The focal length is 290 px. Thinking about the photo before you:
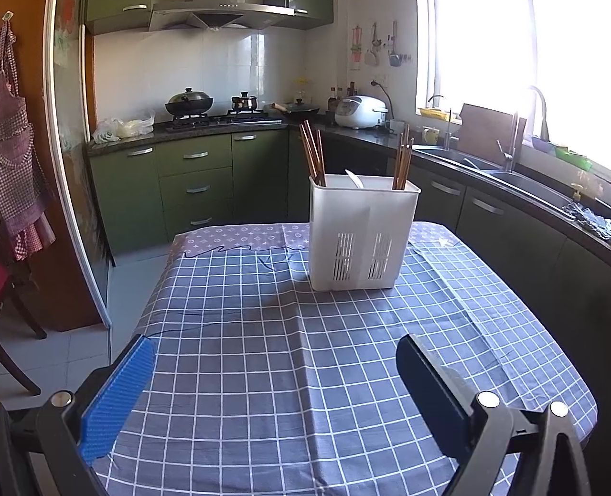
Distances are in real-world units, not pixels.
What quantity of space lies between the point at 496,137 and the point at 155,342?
1572 millimetres

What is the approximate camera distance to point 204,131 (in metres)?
1.592

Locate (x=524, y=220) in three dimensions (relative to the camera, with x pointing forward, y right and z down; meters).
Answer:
(0.735, 0.695, -0.090)

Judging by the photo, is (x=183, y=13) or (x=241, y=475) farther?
(x=183, y=13)

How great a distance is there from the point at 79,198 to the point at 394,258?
140.3 centimetres

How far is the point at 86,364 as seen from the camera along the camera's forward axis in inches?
38.59

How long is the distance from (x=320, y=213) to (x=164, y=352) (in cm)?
25.9

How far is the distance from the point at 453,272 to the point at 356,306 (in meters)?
0.224

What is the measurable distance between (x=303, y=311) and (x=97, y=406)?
1.124 ft

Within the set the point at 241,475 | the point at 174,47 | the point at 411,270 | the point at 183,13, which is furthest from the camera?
the point at 174,47

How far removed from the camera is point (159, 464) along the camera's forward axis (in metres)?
0.186

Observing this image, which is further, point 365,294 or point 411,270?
point 411,270

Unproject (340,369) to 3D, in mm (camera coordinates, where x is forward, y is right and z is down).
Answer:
(310, 41, 135)

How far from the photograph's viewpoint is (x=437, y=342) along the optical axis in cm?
34.8

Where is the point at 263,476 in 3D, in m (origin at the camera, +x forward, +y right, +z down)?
(0.194, -0.030, 0.196)

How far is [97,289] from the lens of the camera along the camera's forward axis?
1109 mm

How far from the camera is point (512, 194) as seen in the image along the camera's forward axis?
29.63 inches

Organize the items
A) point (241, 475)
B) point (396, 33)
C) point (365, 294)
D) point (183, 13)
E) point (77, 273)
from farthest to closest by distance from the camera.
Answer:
point (396, 33) → point (183, 13) → point (77, 273) → point (365, 294) → point (241, 475)

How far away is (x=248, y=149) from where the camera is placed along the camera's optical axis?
1794mm

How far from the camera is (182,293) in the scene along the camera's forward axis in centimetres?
40.9

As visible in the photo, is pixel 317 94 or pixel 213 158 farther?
pixel 317 94

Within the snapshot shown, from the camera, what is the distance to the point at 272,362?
12.39 inches

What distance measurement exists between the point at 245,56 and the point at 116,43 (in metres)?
1.031
